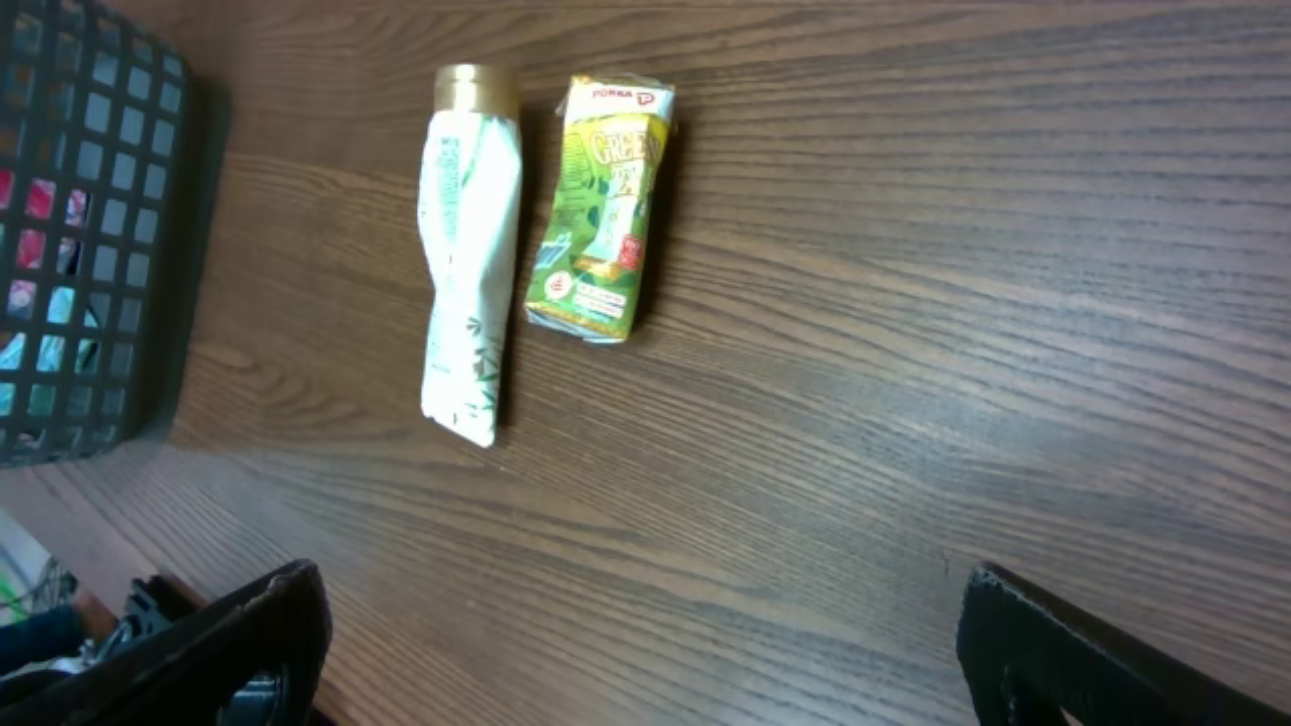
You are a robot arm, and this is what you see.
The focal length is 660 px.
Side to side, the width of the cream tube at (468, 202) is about 49 mm.
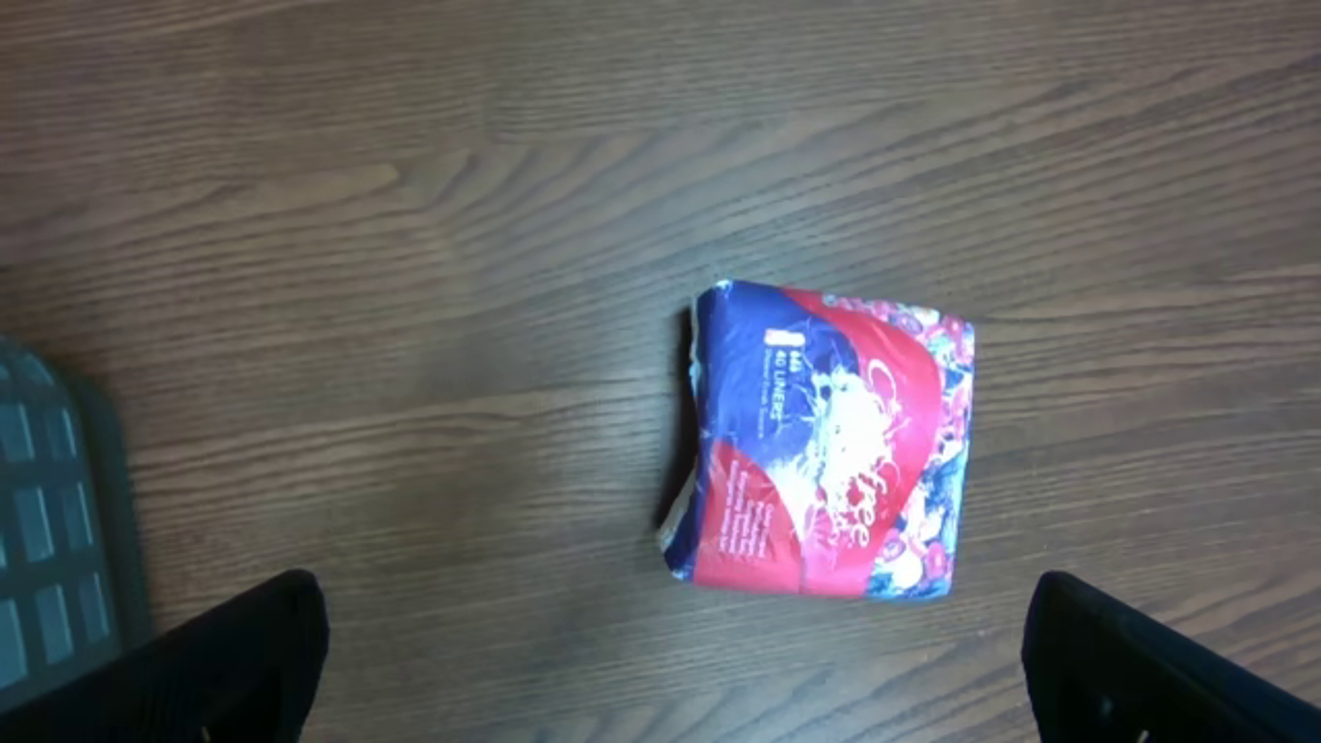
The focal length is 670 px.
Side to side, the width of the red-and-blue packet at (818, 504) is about 118 mm.
